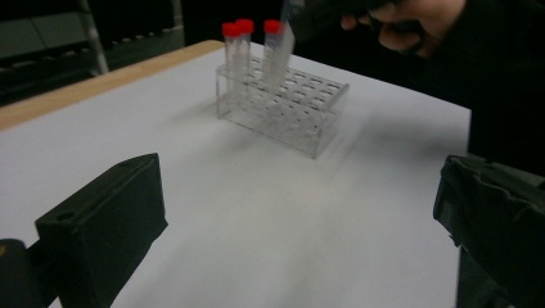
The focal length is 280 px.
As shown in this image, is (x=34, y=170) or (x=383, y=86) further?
(x=383, y=86)

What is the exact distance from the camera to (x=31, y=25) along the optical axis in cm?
134.5

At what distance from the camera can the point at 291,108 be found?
327 mm

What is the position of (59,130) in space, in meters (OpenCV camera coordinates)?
(-0.266, -0.030, 0.347)

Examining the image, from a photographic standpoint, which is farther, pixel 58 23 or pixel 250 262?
pixel 58 23

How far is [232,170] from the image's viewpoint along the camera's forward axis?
320mm

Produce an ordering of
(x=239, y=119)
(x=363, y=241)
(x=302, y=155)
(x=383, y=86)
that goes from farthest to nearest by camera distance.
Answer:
(x=383, y=86), (x=239, y=119), (x=302, y=155), (x=363, y=241)

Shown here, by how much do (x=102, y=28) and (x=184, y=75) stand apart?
6.514ft

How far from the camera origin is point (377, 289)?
8.86 inches

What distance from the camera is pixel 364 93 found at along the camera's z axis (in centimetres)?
50.9

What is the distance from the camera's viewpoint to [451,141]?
0.403 meters

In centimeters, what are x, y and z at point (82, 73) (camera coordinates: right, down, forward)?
(-118.3, -50.4, 172.6)

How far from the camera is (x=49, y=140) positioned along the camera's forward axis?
0.329 m

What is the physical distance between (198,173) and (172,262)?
4.19 inches

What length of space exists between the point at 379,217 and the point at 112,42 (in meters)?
2.411

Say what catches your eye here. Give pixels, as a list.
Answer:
- clear acrylic tube rack [289, 105]

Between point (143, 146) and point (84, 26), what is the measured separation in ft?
5.237

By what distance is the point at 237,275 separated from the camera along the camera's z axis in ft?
0.736
